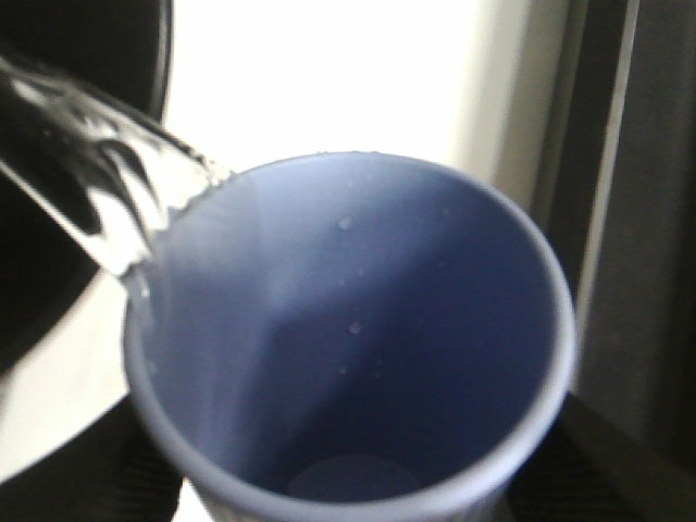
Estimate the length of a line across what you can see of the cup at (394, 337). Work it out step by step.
Real span: about 7.0 cm
Edge pixels: (124, 337), (573, 337)
Apparent span = 573 - 124 = 449 px
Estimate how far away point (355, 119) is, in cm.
36.4
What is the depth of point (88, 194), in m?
0.122
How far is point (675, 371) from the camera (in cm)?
30.0
